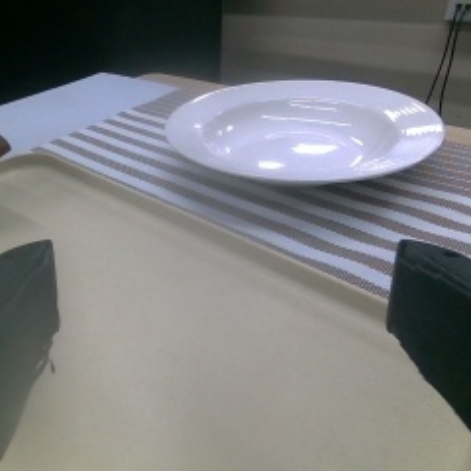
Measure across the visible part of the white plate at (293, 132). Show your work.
Real size ≈ 19.9 cm
Opposite edges: (167, 132), (442, 132)
Size in pixels = 442 - 167 = 275 px
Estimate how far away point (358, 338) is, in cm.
19.5
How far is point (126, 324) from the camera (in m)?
0.215
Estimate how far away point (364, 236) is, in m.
0.262
